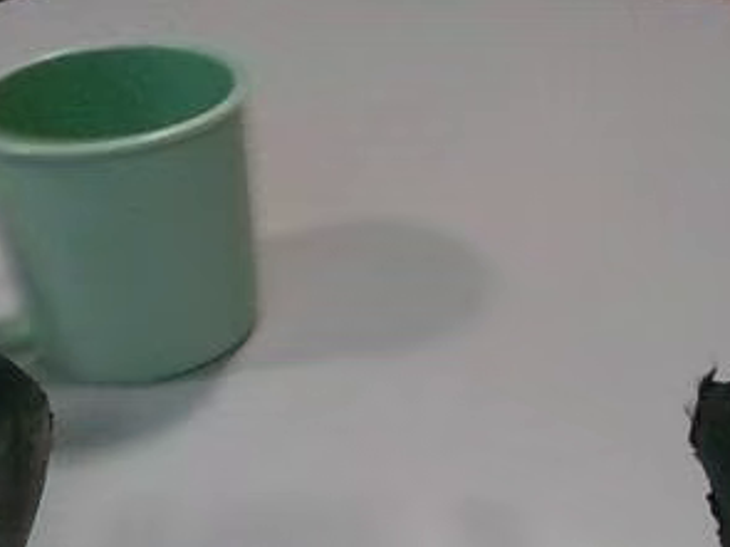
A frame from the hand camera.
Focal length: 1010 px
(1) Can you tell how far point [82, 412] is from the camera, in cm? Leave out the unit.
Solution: 29.6
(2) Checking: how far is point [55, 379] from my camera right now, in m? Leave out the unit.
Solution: 0.309
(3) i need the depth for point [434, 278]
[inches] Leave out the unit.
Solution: 13.8
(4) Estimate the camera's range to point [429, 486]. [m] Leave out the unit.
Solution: 0.266
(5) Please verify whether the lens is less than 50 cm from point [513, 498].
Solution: yes
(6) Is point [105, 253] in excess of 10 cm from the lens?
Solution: yes
